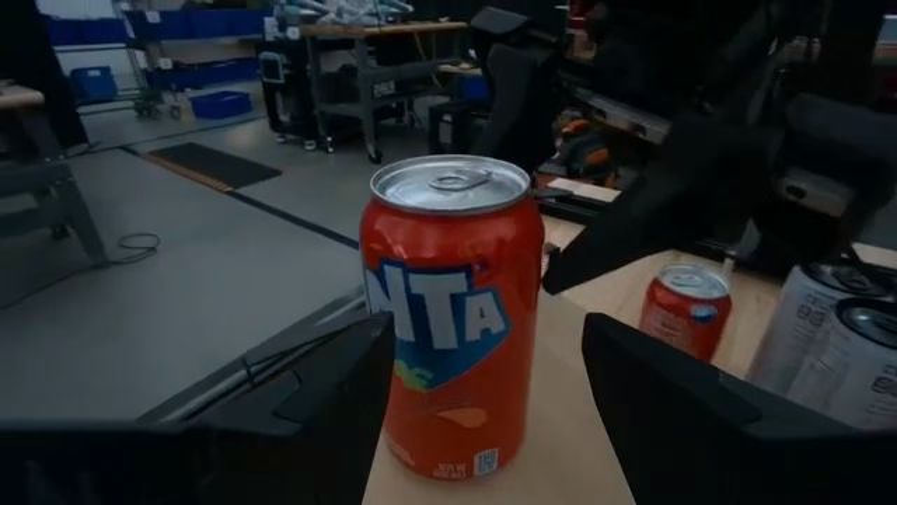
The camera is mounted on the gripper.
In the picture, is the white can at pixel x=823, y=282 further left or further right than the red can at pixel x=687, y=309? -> right
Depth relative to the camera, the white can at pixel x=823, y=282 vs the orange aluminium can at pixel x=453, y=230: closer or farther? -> farther
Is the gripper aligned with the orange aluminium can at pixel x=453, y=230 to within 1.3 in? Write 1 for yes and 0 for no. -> 1
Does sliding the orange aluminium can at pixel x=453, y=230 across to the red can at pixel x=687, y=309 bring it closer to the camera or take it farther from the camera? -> farther
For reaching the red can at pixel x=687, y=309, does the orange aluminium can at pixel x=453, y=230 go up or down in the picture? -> down
